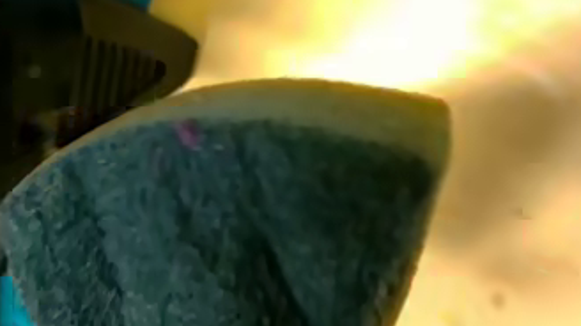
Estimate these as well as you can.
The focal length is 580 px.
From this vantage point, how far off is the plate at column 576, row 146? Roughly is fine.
14 cm

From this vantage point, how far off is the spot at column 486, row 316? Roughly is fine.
15 cm

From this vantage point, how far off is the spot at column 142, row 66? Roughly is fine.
16 cm

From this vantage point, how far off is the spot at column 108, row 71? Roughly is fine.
15 cm

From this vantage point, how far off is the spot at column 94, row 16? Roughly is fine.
13 cm

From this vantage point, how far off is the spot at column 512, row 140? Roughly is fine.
15 cm

